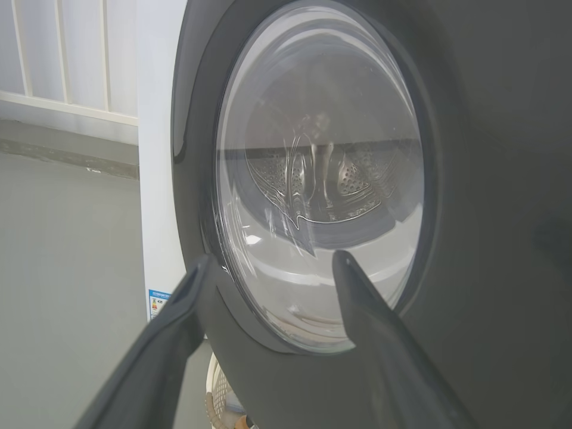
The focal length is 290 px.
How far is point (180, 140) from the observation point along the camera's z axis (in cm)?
39.0

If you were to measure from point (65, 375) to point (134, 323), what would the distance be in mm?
148

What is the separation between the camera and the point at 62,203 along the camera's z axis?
38.48 inches

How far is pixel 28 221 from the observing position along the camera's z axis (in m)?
0.86

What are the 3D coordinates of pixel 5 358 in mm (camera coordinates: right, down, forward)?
(-516, 268, 521)

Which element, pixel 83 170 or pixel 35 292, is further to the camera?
pixel 83 170

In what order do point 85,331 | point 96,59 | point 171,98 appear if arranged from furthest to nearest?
1. point 96,59
2. point 85,331
3. point 171,98

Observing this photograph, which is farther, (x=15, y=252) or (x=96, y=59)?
(x=96, y=59)

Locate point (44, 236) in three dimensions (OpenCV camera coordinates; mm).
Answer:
(-692, 63, 825)

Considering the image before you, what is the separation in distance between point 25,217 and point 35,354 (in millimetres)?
529

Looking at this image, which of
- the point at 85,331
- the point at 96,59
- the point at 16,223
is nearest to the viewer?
the point at 85,331

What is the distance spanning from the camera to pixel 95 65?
1065 mm

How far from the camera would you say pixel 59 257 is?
30.29 inches

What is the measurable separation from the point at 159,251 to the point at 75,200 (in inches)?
28.47

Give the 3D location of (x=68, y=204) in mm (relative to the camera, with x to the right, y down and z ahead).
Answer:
(-740, -35, 986)

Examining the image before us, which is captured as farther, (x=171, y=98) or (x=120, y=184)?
(x=120, y=184)

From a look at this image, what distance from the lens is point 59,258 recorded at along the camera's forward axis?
2.512ft

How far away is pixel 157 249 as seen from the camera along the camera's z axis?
1.689 feet

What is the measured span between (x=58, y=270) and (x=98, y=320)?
0.21 m

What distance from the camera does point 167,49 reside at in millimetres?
361

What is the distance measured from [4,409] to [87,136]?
1148mm

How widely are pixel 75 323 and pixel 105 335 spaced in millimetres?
74

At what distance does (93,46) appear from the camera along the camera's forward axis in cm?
103.0
